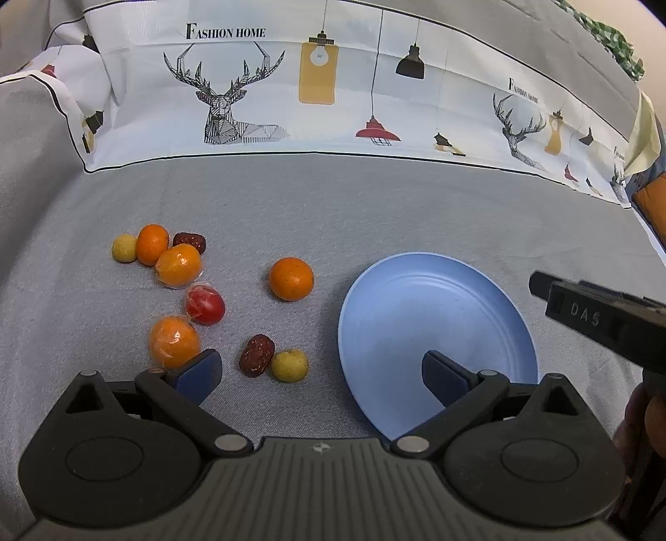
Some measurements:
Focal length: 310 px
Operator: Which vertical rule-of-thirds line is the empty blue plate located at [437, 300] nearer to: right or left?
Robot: Right.
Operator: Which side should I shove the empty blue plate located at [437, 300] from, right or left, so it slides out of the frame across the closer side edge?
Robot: Left.
